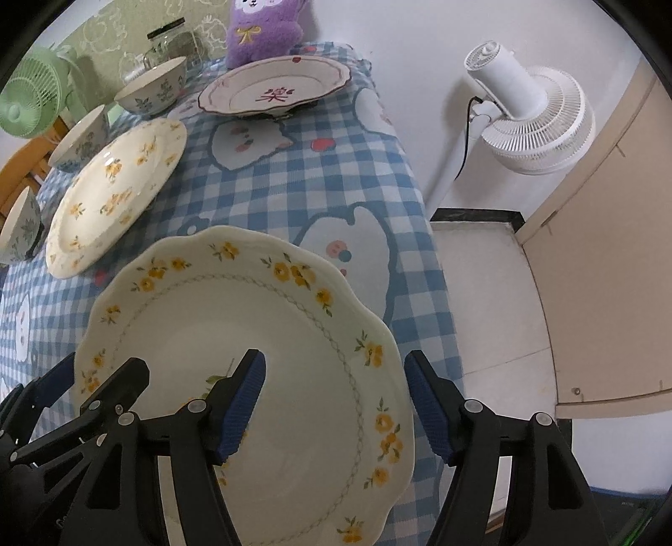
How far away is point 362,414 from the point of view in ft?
0.370

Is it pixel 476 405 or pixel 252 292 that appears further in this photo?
pixel 252 292

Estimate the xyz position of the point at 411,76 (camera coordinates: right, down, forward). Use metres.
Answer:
(0.178, -0.482, 0.422)

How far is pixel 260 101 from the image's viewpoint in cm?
23.5

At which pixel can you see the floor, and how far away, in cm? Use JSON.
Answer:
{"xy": [482, 303], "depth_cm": 91.3}

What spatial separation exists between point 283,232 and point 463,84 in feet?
2.053

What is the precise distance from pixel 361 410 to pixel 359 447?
0.76 inches

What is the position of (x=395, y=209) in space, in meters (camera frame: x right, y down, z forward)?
(0.045, -0.058, 0.180)

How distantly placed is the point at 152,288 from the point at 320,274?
111 mm

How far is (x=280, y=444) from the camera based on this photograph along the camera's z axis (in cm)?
11.9

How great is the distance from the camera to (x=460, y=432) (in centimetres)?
6.4

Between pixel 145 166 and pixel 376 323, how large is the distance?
282mm

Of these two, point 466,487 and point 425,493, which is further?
point 425,493

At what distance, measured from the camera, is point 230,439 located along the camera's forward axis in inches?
2.62

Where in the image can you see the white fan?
(534,113)

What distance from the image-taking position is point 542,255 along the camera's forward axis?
2.827 feet

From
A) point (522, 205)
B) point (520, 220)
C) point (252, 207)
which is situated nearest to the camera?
point (252, 207)

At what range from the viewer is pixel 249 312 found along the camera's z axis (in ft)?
0.467

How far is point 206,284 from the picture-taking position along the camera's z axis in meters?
0.144
